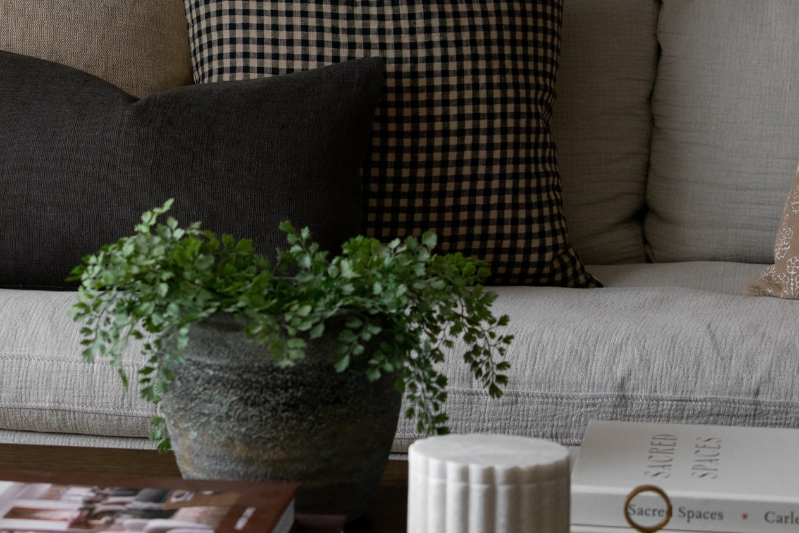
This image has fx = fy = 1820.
Q: How far apart are the potted fern at (286, 350) and the dark charcoal lumbar pillow at (121, 161) in real space, point to point (meters)?
A: 0.65 m.
Q: What's the camera depth reading for the potted fern at (286, 350) (meters)?
A: 1.42 m.
Q: Between the green ceramic pot at (278, 419) and the dark charcoal lumbar pillow at (121, 161), which is at greater depth?
A: The dark charcoal lumbar pillow.
Q: what is distance of the black and beige gingham pillow at (430, 52) to the camera
Use meters.
A: 2.13 m.
